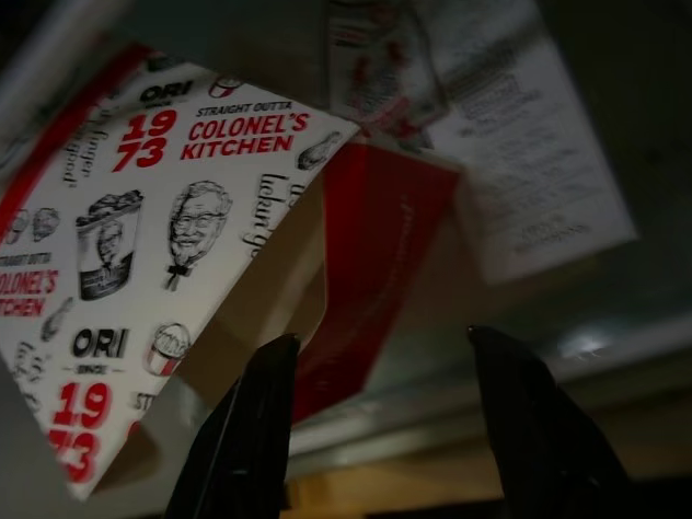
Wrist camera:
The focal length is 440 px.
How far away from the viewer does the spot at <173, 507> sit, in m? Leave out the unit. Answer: 0.068
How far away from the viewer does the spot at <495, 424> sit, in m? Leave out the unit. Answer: 0.092
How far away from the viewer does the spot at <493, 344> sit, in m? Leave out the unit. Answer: 0.101
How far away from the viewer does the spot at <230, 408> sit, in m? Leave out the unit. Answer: 0.083
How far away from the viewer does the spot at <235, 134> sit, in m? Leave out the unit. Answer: 0.122
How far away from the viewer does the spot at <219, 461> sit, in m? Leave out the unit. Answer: 0.072
